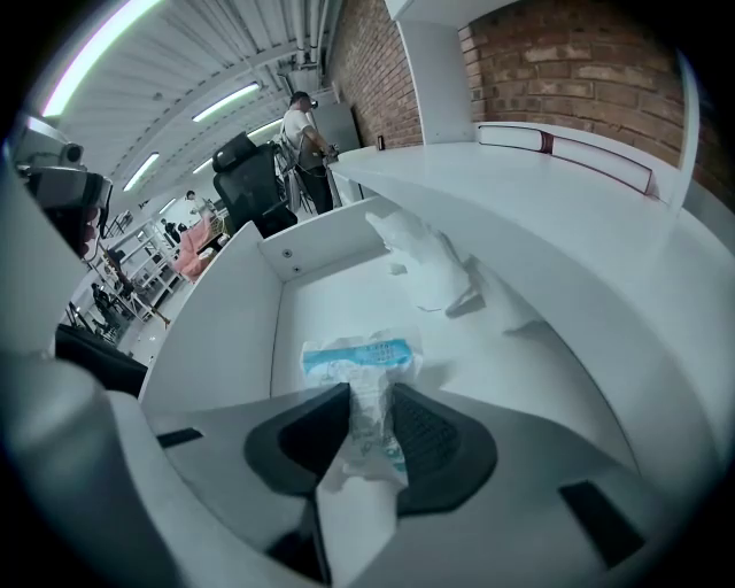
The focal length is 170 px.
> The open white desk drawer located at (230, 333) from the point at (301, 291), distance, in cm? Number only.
13.5
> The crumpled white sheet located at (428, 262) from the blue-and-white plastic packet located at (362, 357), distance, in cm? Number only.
13.4
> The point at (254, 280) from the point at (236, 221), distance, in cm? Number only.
122.5
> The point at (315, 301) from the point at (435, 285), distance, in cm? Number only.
16.1
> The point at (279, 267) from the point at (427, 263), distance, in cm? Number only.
22.6
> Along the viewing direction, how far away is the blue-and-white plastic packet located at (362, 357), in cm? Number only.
11.5
